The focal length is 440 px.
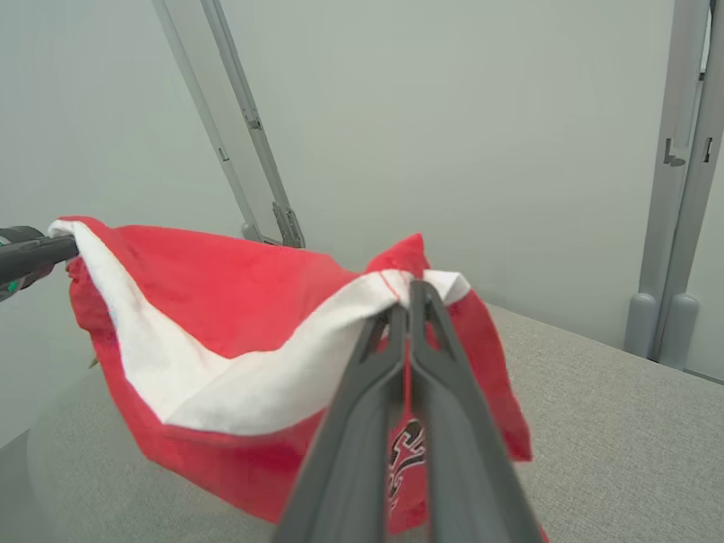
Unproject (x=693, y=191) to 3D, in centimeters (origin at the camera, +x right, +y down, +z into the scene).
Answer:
(43.5, -10.5, 54.5)

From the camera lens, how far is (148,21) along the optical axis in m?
0.928

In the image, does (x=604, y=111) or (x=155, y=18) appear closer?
(x=604, y=111)

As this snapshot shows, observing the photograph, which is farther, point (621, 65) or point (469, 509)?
point (621, 65)

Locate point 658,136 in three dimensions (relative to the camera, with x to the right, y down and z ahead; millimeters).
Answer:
(378, -172, 531)

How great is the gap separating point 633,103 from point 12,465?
1.250m

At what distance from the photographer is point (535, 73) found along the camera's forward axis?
59.7 centimetres

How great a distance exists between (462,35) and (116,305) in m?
0.626

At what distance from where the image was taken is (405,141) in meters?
0.833

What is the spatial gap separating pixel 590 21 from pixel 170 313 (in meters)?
0.582

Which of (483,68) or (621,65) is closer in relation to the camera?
(621,65)

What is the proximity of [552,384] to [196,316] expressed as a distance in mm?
349

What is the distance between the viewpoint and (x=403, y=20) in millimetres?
694

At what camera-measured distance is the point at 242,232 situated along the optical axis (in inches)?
47.75

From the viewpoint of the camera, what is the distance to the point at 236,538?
381mm

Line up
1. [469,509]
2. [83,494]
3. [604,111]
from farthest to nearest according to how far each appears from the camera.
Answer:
[604,111] > [83,494] > [469,509]

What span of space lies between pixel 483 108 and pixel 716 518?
0.585m

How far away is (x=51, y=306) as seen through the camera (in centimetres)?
94.8

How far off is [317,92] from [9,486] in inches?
38.23

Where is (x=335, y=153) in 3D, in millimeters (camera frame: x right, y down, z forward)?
(-57, -266, 996)

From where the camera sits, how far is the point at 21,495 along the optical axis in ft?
2.732

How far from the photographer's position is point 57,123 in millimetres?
870

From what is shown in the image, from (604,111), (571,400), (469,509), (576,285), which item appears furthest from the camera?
(576,285)
